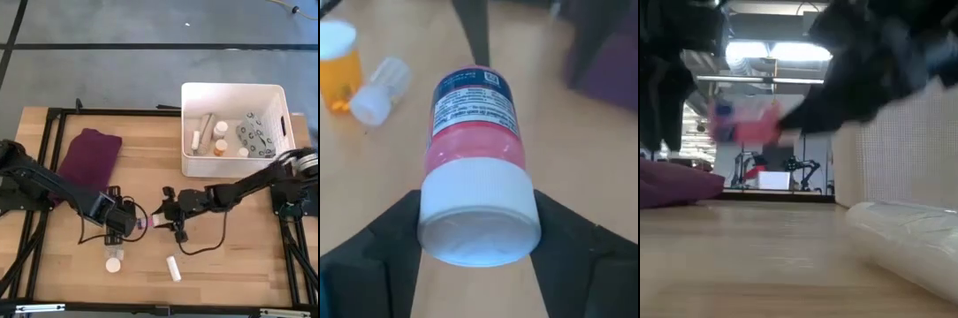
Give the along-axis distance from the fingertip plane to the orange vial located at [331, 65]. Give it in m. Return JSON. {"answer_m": 0.133}
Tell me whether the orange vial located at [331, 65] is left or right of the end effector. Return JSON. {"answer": "left"}
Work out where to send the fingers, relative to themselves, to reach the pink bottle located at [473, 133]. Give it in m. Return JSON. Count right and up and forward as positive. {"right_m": -0.001, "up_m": 0.029, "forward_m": 0.000}
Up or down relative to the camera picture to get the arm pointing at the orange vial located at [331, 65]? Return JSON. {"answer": "up"}
